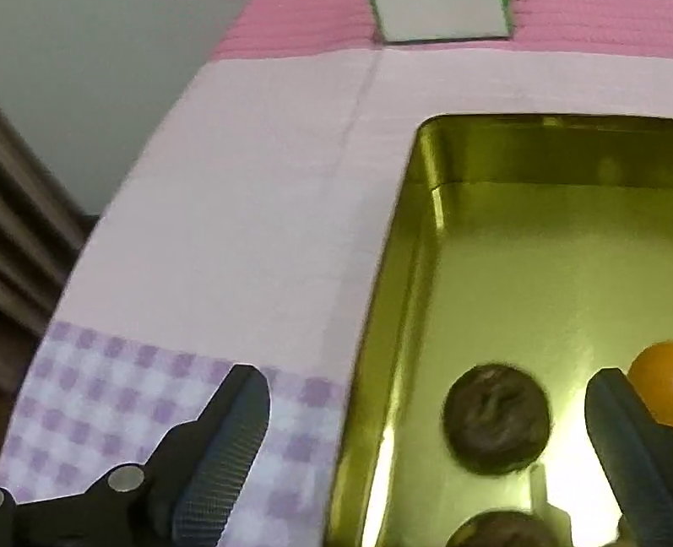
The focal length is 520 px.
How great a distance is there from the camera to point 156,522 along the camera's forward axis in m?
0.072

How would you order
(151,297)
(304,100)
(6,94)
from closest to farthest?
(151,297) < (304,100) < (6,94)

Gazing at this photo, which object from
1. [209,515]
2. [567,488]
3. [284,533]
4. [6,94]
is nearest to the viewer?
[209,515]

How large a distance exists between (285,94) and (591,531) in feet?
1.048

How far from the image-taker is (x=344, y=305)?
9.52 inches

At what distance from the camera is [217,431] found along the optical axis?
91mm

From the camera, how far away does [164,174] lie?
33.9 centimetres

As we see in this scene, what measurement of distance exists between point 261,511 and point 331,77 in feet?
0.915

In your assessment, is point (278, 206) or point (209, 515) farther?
point (278, 206)

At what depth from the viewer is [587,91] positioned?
27.5cm

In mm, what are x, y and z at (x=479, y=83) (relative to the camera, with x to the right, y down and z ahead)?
(88, -120, 303)

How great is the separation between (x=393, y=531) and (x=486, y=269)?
0.122 m

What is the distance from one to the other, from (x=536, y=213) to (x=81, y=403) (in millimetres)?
259

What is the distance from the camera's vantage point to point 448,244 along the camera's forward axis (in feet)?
0.795

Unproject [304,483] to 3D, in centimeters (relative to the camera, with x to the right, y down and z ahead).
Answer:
(-1.5, 8.6, 20.2)

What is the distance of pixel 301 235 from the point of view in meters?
0.273

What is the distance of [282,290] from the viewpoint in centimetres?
25.7

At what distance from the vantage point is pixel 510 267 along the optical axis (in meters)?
0.227

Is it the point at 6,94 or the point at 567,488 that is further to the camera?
the point at 6,94

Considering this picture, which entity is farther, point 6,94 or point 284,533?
point 6,94

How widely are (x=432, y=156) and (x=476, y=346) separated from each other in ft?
0.301

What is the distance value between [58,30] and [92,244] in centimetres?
47.8

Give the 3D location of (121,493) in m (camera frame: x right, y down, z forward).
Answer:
(-0.037, 0.036, 0.076)
